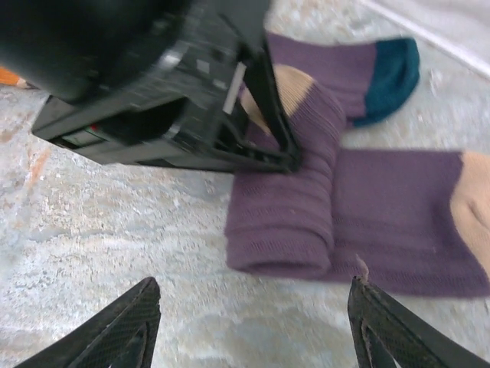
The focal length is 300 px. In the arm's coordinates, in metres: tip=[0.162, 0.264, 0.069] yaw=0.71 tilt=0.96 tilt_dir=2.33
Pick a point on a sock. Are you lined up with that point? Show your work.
Sock: pixel (371, 77)
Going straight down, the gripper lands at: (262, 313)
Gap right in the image ~ 0.073 m
Gap up in the image ~ 0.137 m
Image right, in the arm's axes = (cos(yaw), sin(yaw)) = (cos(0.71), sin(0.71)) = (0.758, 0.652)
Image up, in the arm's axes = (-sin(yaw), cos(yaw)) = (-0.652, 0.758)
Move = gap right * image right + gap up * image up = 0.073 * (0.758, 0.652) + 0.137 * (-0.652, 0.758) = (-0.034, 0.151) m
Target = tip + move = (0.162, 0.264) + (-0.034, 0.151) = (0.128, 0.415) m
Distance to move = sqrt((-0.034)**2 + 0.151**2) = 0.155 m
Lined up (within 0.02 m)? 0.155 >= 0.02, so no
